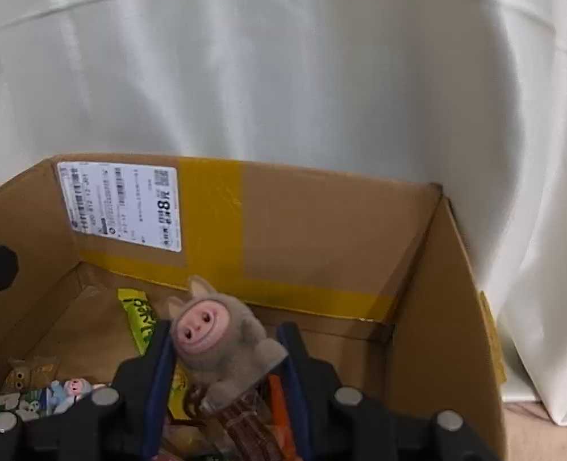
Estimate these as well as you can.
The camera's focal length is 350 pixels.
**Question:** what is distance of the point at (x=109, y=160) to the camera
Use meters. Roughly is fine.
**Answer:** About 0.26 meters.

**Question:** From this vantage point, how far off is the point at (x=54, y=194)? Use meters. Roughly is fine.
**Answer:** About 0.28 meters.

**Question:** Please give distance of the point at (x=110, y=308) from the point at (x=54, y=194). Use meters. Roughly is fine.
**Answer:** About 0.13 meters.

**Question:** Distance of the point at (x=121, y=173) from camera < 0.2 meters?
**Answer:** No.

**Question:** What's the range from the camera to the point at (x=111, y=66)? Use meters. Roughly is fine.
**Answer:** About 0.22 meters.

**Question:** Between the point at (x=110, y=308) and the point at (x=504, y=255), which is nearer the lens?
**Answer:** The point at (x=504, y=255).

